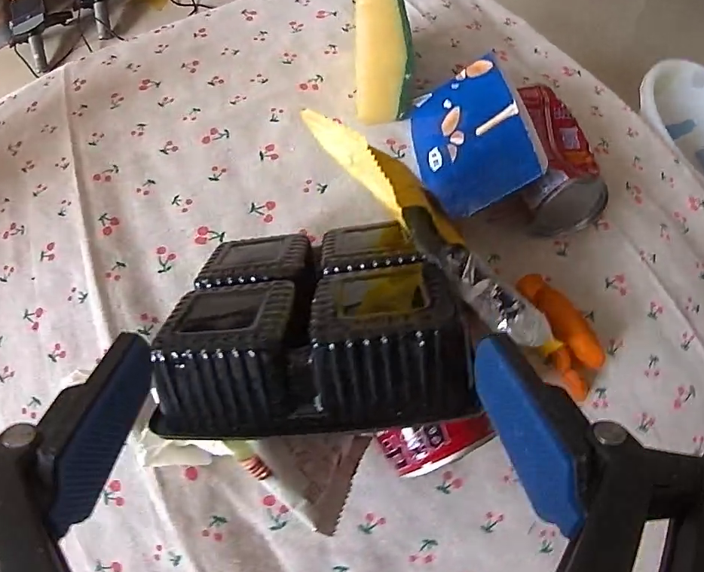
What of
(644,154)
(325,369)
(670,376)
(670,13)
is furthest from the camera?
(670,13)

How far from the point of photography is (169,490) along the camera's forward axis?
19.7 cm

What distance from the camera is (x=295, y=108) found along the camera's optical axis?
0.971 ft

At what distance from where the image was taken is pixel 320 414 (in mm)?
141

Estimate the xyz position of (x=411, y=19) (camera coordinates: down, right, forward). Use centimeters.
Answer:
(-21.7, 5.3, 33.6)

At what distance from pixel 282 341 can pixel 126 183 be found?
19.8 cm

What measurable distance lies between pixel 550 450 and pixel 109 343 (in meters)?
0.220

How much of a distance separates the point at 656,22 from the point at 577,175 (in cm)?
116.4

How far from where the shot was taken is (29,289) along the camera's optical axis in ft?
0.768

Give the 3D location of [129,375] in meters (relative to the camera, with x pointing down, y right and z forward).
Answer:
(0.022, -0.050, 0.097)

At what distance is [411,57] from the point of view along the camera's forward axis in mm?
248

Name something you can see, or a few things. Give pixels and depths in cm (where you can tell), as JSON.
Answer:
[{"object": "table", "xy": [196, 136], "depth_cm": 28.7}, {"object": "black tray", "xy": [301, 339]}]

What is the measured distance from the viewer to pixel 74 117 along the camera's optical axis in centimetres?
29.0

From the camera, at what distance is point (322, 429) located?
142 millimetres

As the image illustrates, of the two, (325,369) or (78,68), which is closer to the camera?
(325,369)

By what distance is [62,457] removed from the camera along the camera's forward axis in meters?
0.066

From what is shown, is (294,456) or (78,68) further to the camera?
(78,68)

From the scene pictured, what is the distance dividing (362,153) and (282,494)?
0.129m
